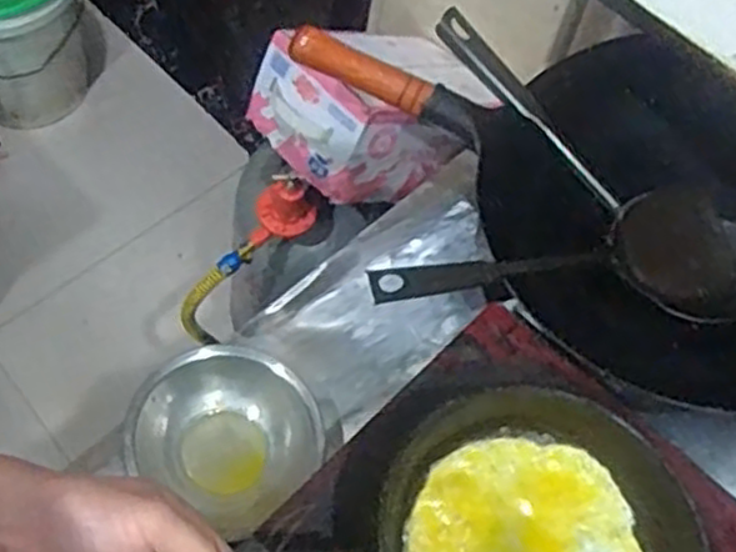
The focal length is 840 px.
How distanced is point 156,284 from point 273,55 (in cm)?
75.7

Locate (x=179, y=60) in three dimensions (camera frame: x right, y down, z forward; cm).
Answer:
(-43.7, -49.6, 188.9)

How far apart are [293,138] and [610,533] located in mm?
559

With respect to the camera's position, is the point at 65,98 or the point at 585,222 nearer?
the point at 585,222

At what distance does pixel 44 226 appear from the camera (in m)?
1.644

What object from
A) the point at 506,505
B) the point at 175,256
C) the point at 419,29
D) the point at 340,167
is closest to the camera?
the point at 506,505

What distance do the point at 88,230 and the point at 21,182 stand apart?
0.582 ft

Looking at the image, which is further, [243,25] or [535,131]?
[243,25]

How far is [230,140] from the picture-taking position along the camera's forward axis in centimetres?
181.1

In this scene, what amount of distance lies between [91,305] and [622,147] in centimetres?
109.5

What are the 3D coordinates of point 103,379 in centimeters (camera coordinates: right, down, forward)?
(-49.3, 19.1, 150.3)

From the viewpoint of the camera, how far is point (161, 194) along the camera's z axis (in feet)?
5.639

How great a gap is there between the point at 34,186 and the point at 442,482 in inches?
53.84

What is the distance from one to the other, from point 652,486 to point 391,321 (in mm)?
271

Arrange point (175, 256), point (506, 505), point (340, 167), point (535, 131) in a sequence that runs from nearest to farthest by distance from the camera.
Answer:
point (506, 505) < point (535, 131) < point (340, 167) < point (175, 256)

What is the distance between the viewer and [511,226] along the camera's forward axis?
79.8 centimetres

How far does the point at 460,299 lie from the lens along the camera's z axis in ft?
2.638

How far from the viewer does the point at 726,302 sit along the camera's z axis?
785 mm

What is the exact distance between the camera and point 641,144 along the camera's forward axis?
0.801 metres

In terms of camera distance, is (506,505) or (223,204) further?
(223,204)

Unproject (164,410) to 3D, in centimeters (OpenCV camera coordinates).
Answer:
(-16.8, 11.0, 67.3)

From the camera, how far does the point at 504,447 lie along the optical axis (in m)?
0.596

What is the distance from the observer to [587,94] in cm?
80.1
